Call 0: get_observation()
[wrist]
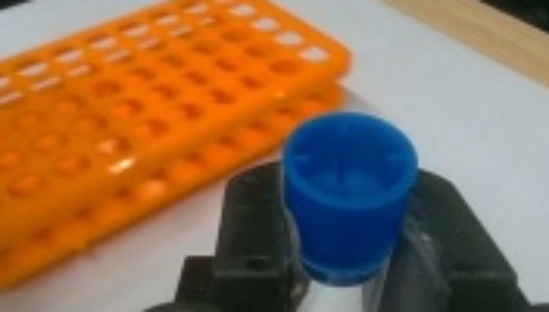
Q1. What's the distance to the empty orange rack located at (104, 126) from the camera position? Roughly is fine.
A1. That's 35 cm.

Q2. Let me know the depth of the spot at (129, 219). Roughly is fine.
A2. 34 cm from the camera.

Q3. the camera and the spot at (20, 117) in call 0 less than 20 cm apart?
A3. no

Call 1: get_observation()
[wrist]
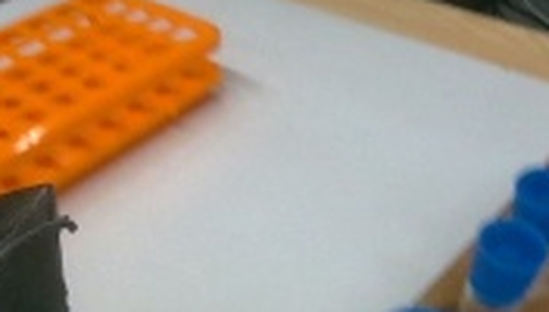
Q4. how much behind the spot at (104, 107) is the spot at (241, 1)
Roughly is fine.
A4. Approximately 19 cm.

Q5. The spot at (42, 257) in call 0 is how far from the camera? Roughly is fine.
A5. Depth: 31 cm.

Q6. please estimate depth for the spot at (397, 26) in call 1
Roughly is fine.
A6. Roughly 55 cm.

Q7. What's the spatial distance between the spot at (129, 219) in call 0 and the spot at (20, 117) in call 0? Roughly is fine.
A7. ~8 cm

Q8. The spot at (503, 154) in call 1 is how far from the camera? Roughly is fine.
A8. The spot at (503, 154) in call 1 sits about 38 cm away.

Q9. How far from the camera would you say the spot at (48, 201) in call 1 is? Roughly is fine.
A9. Roughly 9 cm from the viewpoint.

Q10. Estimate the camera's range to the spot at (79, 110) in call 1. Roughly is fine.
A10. Roughly 36 cm from the viewpoint.

